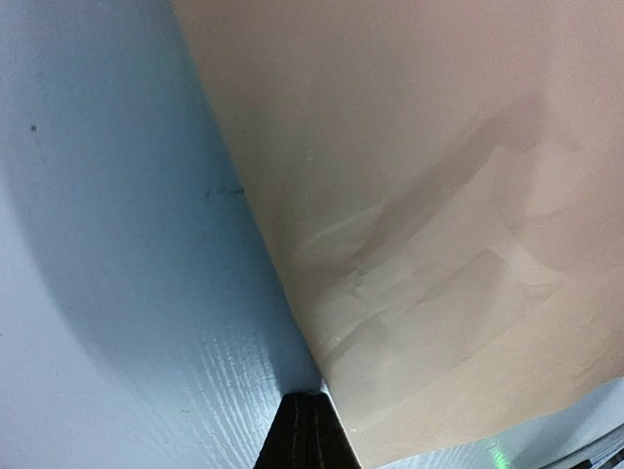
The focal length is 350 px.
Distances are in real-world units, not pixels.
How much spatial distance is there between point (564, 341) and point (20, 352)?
18.2cm

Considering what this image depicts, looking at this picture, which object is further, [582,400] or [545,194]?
[582,400]

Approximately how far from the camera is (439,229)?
2.59 inches

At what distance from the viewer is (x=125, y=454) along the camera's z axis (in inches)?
4.61

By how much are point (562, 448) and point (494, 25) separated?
1.007 ft

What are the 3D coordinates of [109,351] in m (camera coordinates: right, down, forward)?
(-0.054, 0.031, 0.078)

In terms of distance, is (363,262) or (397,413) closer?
(363,262)

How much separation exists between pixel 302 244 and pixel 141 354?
0.176 ft

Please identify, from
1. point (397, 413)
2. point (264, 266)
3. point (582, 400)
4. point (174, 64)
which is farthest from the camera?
point (582, 400)

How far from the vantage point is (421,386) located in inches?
3.78

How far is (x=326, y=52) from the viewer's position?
0.155 feet

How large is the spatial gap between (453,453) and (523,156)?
5.82 inches

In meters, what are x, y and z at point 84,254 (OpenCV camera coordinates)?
(-0.048, 0.004, 0.062)

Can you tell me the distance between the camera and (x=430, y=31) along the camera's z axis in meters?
0.046

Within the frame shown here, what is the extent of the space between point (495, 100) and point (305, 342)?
6.5 cm

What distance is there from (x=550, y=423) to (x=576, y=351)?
8.1 centimetres

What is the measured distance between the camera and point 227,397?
9.1cm

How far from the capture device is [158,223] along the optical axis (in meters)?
0.060

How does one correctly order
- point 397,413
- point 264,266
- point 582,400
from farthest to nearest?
point 582,400 > point 397,413 > point 264,266

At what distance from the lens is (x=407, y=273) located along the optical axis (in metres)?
0.071

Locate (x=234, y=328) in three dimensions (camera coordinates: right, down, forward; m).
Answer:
(-0.018, 0.021, 0.075)

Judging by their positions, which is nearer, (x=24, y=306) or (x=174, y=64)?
(x=174, y=64)

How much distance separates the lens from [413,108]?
5.3 cm
